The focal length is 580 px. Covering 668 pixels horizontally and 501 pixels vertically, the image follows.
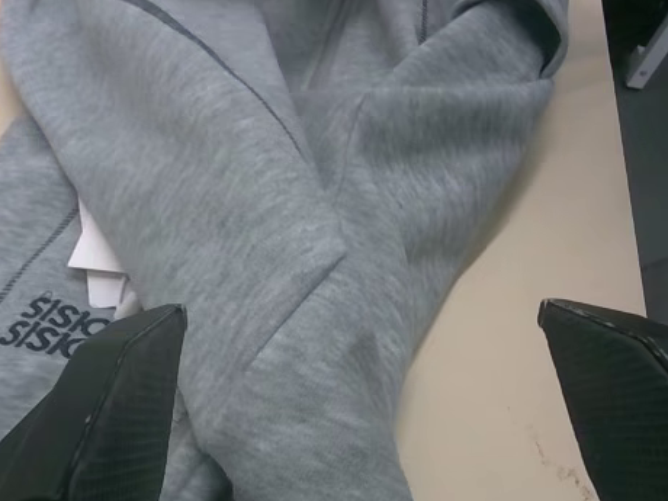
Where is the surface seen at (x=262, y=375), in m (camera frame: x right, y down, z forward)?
(-0.016, 0.028, 0.127)

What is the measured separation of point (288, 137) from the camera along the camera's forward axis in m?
0.18

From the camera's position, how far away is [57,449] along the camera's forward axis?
5.9 centimetres

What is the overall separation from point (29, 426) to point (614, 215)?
0.871 feet

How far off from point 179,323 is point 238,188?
2.98 inches

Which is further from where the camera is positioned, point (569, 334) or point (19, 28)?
point (19, 28)

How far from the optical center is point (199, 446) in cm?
13.0

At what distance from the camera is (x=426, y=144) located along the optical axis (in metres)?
0.21

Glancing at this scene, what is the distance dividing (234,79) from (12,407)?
0.398 ft

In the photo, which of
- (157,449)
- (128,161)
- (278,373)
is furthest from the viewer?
(128,161)

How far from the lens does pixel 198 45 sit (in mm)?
204

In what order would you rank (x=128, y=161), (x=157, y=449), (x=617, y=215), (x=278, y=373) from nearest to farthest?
1. (x=157, y=449)
2. (x=278, y=373)
3. (x=128, y=161)
4. (x=617, y=215)

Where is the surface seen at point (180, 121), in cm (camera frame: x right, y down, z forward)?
(-5.0, -4.2, 18.7)

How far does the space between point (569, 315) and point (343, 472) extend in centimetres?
5.7

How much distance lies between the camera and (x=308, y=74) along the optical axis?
0.859 ft

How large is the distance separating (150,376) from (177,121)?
0.13 metres

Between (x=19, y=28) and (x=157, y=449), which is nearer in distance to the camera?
(x=157, y=449)

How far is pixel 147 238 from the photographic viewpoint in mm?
175

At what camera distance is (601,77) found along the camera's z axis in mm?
317

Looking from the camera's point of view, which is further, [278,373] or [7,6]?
[7,6]

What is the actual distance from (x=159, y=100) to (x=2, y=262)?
0.08m

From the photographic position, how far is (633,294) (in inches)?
9.75

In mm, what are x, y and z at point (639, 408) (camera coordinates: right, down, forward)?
(40, 21, 75)
